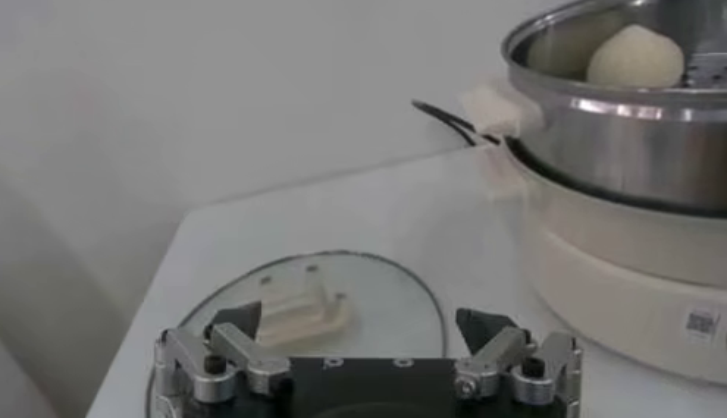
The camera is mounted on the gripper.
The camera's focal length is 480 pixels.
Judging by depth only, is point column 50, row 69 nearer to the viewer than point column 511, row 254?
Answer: no
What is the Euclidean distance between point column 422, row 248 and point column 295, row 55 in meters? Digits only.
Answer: 0.311
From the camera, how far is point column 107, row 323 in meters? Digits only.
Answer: 0.853
